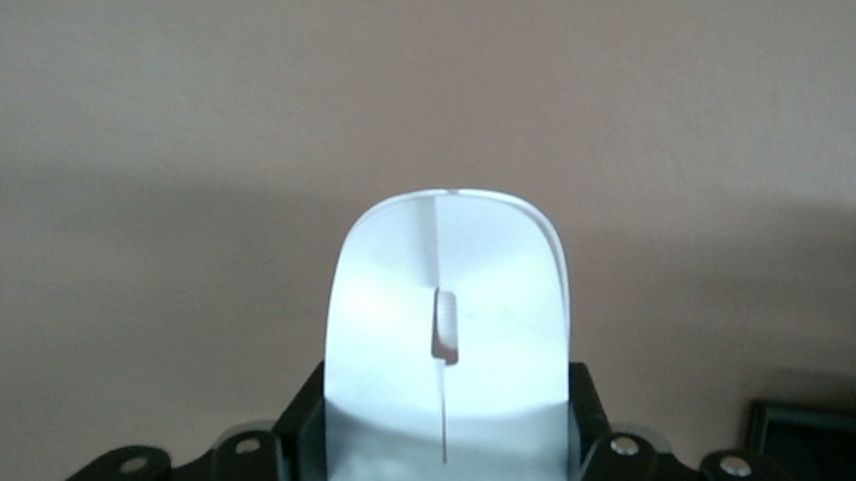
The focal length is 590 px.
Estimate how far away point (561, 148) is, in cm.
30.3
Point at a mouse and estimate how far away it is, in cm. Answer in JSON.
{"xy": [445, 375], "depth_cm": 13.6}
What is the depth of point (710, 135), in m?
0.304
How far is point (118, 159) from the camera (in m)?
0.300
